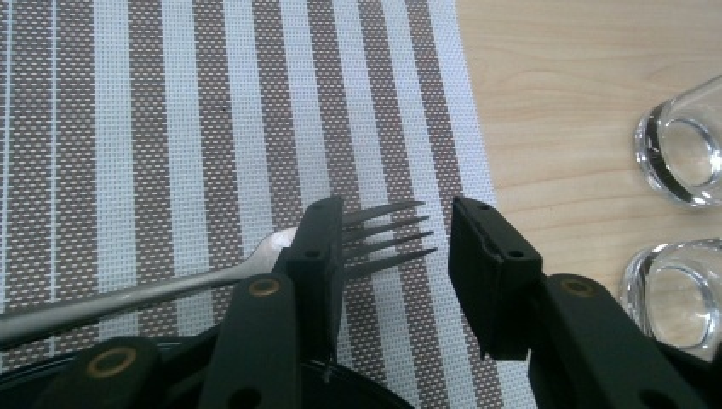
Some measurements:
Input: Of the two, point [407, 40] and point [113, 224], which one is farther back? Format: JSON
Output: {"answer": "point [407, 40]"}
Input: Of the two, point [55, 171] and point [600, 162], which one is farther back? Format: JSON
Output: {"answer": "point [600, 162]"}
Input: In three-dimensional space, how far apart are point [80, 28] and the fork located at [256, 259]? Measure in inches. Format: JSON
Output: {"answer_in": 4}
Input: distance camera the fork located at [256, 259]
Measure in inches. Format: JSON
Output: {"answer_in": 5}
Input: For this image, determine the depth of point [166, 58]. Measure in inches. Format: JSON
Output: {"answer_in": 5}
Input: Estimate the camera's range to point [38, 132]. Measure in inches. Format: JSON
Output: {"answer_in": 5}
